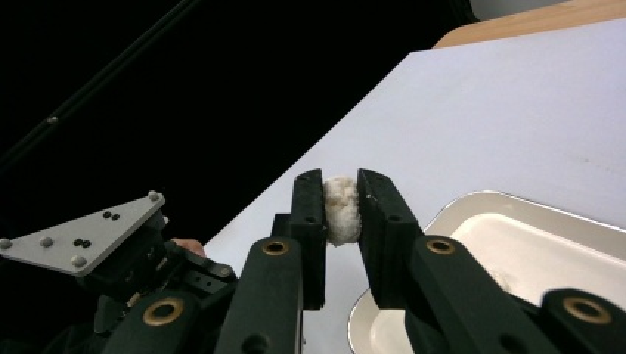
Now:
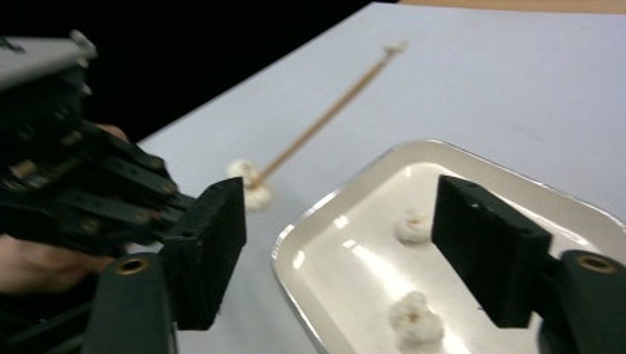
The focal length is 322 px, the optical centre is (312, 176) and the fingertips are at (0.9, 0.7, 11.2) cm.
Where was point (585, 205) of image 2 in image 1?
out of view
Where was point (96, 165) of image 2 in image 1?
[181, 283]
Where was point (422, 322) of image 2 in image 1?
out of view
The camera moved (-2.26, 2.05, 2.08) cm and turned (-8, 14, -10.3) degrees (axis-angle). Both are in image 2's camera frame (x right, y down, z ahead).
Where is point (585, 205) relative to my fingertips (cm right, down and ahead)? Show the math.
Same point in image 1: out of view, so can't triangulate
Depth ≈ 16.2 cm
Right of the camera ≈ 13.9 cm
Down from the camera ≈ 1.5 cm
From the fingertips = (right, down, depth) - fingertips = (13.9, 1.5, 16.2) - (0.9, 0.7, 11.2) = (13.0, 0.8, 5.0) cm
Is that point where the fingertips would close? no
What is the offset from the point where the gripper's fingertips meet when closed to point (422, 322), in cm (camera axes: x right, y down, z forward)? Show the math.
Same point in image 1: out of view, so can't triangulate
Depth ≈ 15.6 cm
Right of the camera = (x - centre x) * depth / focal length = (422 - 312) * 15.6 / 322 = 5.3 cm
Down from the camera = (y - centre y) * depth / focal length = (322 - 176) * 15.6 / 322 = 7.1 cm
From the fingertips = (right, down, depth) - fingertips = (5.3, 7.1, 15.6) - (0.9, 0.7, 11.2) = (4.4, 6.4, 4.4) cm
Is that point where the fingertips would close? no
